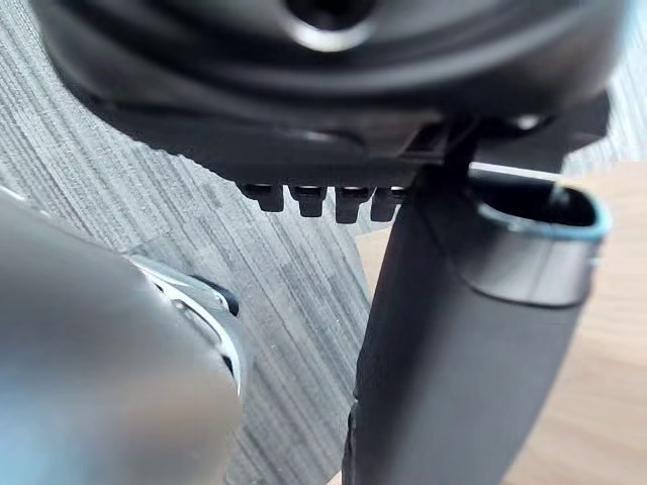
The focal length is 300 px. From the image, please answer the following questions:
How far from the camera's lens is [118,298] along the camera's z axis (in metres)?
0.136

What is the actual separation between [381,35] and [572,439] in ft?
1.546

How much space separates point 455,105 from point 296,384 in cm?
64.5

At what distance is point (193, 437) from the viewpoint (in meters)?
0.126

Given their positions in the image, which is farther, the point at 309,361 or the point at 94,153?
the point at 309,361

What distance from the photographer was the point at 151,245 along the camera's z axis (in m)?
0.513

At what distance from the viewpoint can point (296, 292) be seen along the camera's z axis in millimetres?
623

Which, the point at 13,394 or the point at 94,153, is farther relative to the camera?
the point at 94,153

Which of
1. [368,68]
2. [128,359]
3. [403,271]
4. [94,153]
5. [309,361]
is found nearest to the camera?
[368,68]

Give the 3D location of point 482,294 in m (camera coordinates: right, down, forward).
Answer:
(0.022, 0.005, 0.045)

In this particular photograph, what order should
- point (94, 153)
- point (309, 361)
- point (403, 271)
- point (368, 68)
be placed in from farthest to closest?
point (309, 361), point (94, 153), point (403, 271), point (368, 68)

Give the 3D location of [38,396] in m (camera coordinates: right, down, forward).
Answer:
(-0.071, 0.033, 0.070)

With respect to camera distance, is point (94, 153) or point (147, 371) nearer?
point (147, 371)

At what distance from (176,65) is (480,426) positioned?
7.2 centimetres

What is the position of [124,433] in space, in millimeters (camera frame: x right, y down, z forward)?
(-44, 37, 63)

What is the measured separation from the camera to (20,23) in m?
0.438

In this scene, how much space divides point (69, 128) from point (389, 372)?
63.5 centimetres

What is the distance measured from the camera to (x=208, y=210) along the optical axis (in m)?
0.555

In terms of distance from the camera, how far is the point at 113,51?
0.038m

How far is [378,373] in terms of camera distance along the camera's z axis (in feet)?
0.214

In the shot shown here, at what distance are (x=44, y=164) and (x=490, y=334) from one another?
2.101ft

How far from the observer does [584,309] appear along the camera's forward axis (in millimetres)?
294
